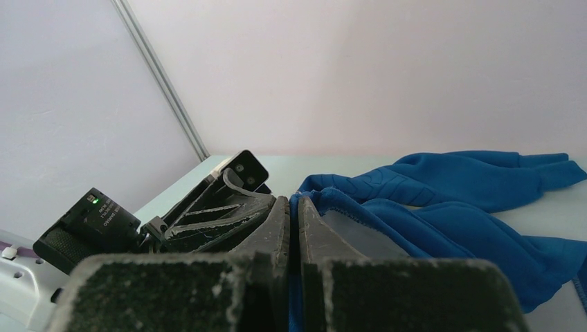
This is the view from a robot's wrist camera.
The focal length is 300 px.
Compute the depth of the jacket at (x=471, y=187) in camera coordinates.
~17.8 inches
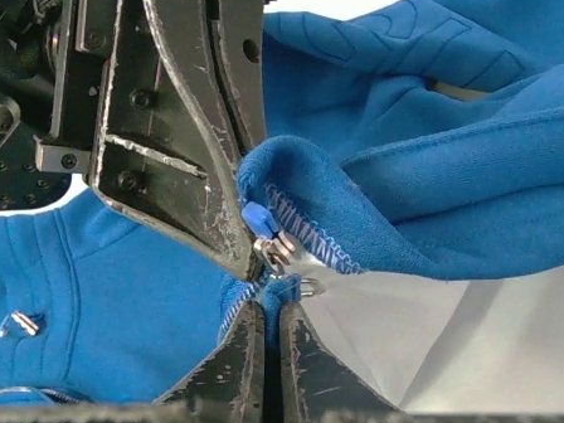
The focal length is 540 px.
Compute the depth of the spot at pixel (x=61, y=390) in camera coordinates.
~14.6 inches
